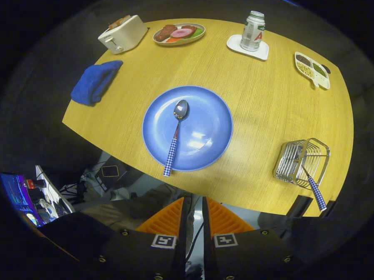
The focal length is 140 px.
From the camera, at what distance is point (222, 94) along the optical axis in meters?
0.312

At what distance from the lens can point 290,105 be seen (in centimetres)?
27.6

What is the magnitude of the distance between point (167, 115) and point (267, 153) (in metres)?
0.256

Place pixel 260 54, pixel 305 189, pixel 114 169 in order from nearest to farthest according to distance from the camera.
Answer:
pixel 305 189 → pixel 260 54 → pixel 114 169

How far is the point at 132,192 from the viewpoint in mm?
1040

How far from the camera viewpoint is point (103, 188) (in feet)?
2.313

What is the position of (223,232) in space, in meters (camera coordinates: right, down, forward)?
(0.024, 0.075, 0.072)

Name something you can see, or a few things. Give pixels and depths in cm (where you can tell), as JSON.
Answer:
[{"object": "tabletop", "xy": [268, 103], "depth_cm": 28.9}, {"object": "wire cutlery holder", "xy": [302, 161]}, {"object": "blue plate", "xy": [210, 116], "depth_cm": 30.2}]

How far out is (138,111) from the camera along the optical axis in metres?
0.344

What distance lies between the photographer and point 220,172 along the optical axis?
0.286m

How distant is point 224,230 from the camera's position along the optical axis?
0.243 feet

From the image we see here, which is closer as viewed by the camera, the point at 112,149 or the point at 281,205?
the point at 281,205

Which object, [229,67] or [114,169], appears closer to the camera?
[229,67]

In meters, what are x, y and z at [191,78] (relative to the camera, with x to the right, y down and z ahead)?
(0.010, -0.190, 0.333)

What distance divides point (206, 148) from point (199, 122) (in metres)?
0.068

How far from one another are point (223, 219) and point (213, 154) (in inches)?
7.50

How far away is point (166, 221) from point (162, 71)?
16.10 inches

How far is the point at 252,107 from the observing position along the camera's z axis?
0.295 m
